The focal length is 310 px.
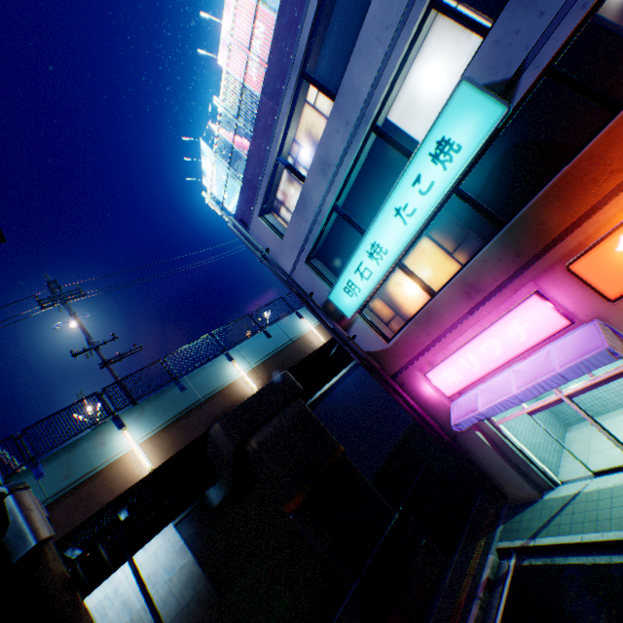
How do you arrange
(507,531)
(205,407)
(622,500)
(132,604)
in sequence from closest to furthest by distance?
(622,500) → (507,531) → (205,407) → (132,604)

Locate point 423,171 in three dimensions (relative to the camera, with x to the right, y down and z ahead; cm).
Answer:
(298, -371, 827)

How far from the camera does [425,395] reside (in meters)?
11.4

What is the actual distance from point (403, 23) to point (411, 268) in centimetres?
626

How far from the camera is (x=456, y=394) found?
10.8 meters

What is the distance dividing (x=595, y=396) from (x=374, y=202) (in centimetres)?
1016

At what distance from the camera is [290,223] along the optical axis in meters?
12.4

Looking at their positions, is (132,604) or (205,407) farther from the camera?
(132,604)

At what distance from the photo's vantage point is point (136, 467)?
1130 centimetres

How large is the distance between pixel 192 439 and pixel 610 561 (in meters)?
12.8

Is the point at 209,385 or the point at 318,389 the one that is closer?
the point at 209,385

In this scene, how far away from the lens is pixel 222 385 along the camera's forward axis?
14.3 m

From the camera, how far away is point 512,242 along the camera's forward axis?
767cm

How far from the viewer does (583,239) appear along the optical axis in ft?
23.0

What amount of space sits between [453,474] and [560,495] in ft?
14.3

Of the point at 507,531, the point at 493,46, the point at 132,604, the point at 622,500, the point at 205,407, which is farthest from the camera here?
the point at 132,604

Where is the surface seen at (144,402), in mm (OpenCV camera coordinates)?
(-6787, 3700, 12664)

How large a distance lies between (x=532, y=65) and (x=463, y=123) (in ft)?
4.77

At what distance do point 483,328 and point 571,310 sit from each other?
82.5 inches

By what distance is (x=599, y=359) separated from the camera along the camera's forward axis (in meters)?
6.97

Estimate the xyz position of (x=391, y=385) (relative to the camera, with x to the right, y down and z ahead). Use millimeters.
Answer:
(3033, 2813, 11766)

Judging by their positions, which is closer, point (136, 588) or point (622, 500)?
point (622, 500)

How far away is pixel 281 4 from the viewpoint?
9109mm
